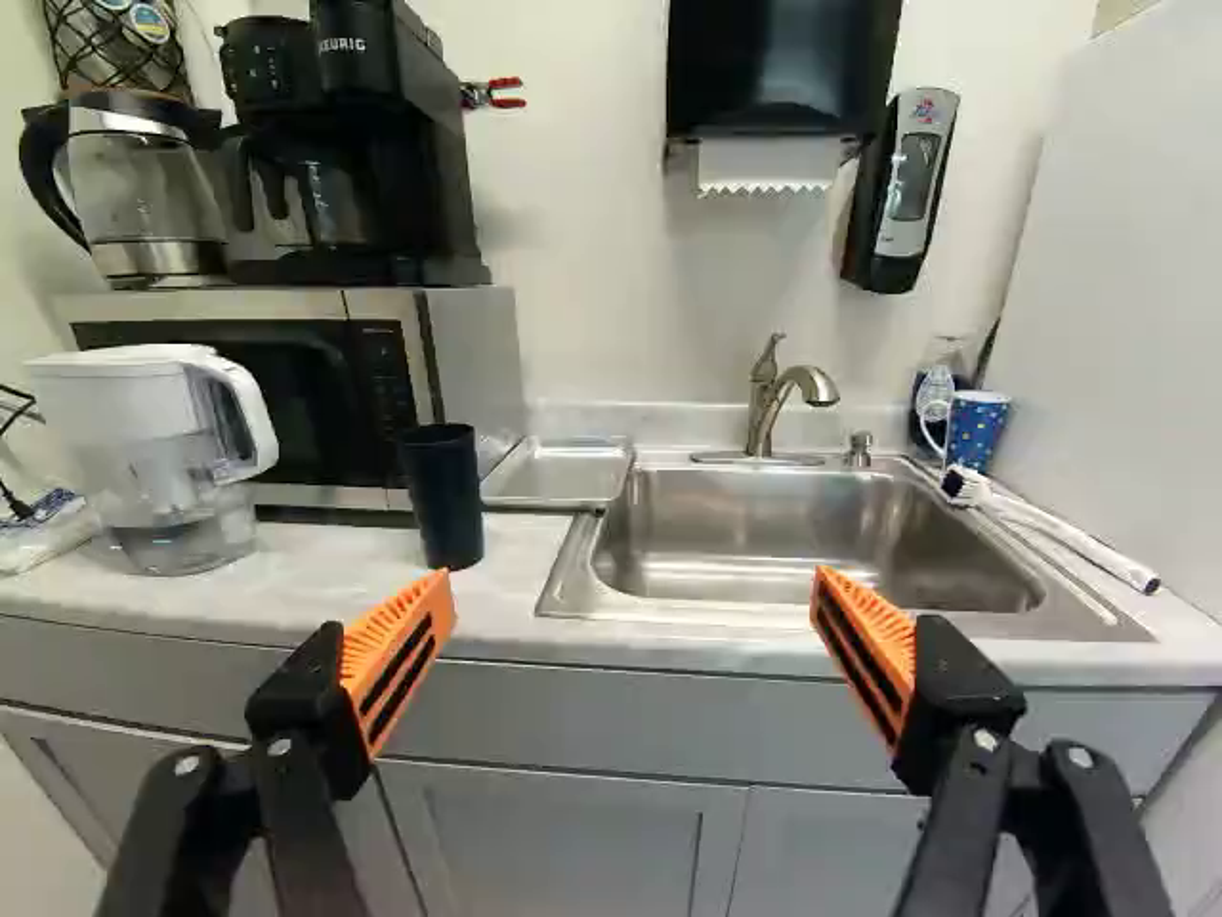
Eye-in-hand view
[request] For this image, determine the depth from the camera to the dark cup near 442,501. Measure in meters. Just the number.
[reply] 0.533
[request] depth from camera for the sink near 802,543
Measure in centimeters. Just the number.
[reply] 88.8
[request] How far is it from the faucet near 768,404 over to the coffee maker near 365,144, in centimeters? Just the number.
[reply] 71.9
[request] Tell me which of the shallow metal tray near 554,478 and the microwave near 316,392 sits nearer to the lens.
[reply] microwave
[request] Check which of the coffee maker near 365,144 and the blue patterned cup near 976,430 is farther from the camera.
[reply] blue patterned cup
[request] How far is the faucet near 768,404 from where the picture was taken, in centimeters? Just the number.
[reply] 82.2
